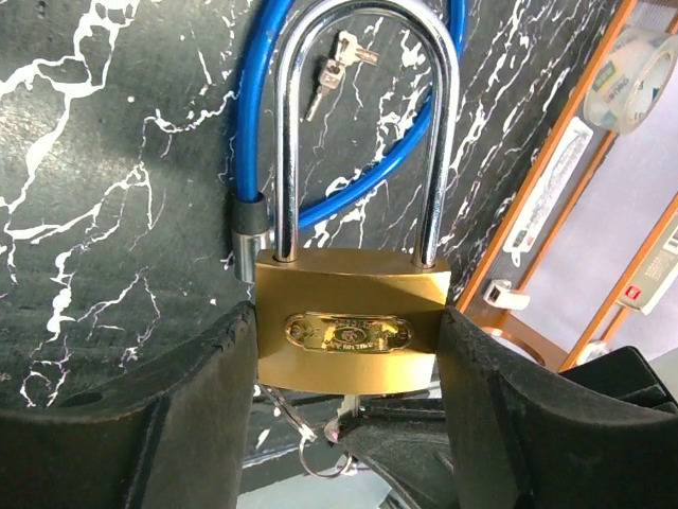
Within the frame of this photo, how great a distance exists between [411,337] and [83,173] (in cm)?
18.8

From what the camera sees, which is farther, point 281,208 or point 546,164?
point 546,164

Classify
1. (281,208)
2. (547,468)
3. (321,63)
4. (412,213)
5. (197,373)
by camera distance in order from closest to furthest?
1. (547,468)
2. (197,373)
3. (281,208)
4. (321,63)
5. (412,213)

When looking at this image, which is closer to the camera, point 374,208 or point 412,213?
point 374,208

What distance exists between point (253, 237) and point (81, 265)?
0.097m

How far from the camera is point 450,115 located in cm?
11.7

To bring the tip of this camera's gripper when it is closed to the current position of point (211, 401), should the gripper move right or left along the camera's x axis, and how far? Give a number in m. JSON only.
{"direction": "left", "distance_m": 0.029}

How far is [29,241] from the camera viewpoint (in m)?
0.231

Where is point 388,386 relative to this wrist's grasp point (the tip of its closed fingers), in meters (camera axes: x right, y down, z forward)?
(0.012, 0.021, -0.011)

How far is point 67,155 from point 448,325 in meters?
0.198

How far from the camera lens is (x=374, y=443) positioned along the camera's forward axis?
6.50 inches

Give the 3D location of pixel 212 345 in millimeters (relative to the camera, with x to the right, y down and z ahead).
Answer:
(-29, 21, 106)

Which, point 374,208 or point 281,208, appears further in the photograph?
point 374,208

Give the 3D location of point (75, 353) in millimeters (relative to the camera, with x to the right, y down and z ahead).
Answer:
(-159, 60, 280)

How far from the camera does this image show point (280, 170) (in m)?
0.123

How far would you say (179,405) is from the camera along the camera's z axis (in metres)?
0.077

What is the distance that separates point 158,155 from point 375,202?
0.630ft

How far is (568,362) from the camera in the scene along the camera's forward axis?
0.526 meters

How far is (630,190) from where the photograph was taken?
2.335ft

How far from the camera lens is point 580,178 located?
62.4 cm

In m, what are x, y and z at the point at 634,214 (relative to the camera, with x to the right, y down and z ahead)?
(0.470, -0.063, 0.706)

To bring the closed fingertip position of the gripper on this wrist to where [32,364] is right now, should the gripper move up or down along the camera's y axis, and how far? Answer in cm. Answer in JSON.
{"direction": "down", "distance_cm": 4.4}

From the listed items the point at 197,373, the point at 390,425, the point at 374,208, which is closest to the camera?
the point at 197,373

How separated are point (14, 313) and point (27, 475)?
0.794ft

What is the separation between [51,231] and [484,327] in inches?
20.95

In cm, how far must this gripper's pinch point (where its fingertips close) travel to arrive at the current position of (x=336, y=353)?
1.9

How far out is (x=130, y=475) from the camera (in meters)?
0.061
